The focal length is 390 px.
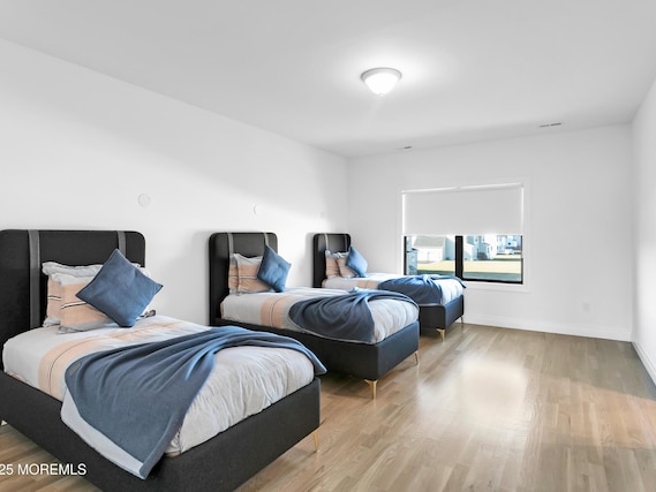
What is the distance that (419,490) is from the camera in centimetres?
204

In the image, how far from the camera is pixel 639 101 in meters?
3.90

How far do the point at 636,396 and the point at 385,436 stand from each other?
7.24ft

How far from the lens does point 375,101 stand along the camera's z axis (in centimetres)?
395

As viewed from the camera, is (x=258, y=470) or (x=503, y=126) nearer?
(x=258, y=470)

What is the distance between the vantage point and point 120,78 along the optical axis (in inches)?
136

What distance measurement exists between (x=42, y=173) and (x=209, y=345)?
2.01 m

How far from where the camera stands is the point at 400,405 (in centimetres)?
307

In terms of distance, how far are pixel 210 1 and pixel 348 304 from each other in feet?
7.87

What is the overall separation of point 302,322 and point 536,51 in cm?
286

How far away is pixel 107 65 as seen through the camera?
318cm

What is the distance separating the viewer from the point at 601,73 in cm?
322

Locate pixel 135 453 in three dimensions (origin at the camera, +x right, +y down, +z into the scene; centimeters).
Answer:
(-79, 86, 165)

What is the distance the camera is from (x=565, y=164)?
5.04 meters

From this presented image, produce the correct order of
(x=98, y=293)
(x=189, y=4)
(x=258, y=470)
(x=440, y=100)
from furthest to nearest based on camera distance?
(x=440, y=100) → (x=98, y=293) → (x=189, y=4) → (x=258, y=470)

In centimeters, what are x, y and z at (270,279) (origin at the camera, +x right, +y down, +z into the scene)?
(-63, 37, 436)

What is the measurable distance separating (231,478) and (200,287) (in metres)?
2.62

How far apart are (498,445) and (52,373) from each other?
104 inches

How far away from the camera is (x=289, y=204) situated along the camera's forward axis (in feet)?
18.0

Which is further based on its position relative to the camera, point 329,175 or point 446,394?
point 329,175

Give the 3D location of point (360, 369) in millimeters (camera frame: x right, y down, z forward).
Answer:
(272, 1027, 3268)

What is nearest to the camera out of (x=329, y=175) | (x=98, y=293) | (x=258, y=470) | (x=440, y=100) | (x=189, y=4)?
(x=258, y=470)

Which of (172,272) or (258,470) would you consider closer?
(258,470)
